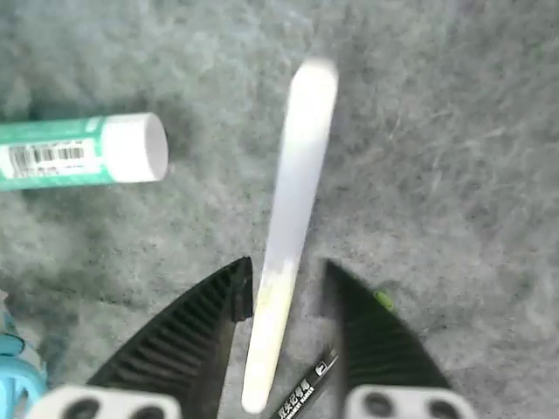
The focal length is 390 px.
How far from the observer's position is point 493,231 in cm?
14.0

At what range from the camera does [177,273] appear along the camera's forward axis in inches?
5.89

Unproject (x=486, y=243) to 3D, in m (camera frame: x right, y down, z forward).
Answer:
(0.071, 0.012, 0.142)

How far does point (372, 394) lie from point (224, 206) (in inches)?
3.21

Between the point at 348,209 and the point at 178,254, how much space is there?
6.4 cm

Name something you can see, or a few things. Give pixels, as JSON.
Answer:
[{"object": "white pen", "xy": [298, 175]}, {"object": "white stick", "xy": [293, 200]}]

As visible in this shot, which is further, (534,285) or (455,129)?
(534,285)

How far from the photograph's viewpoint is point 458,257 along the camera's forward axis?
145 mm

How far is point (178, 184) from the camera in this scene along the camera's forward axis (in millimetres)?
135

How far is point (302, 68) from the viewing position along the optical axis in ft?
0.383

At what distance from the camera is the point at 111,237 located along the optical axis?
144 mm

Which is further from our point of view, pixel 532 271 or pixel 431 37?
pixel 532 271

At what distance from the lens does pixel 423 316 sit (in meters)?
0.156

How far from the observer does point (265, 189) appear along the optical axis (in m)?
0.135

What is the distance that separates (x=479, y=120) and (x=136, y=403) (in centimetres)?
12.0

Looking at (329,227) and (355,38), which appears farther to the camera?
(329,227)

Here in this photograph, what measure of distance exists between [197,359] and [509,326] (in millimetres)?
129

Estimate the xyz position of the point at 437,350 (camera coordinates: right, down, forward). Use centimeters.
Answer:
(6.2, 5.8, 16.3)
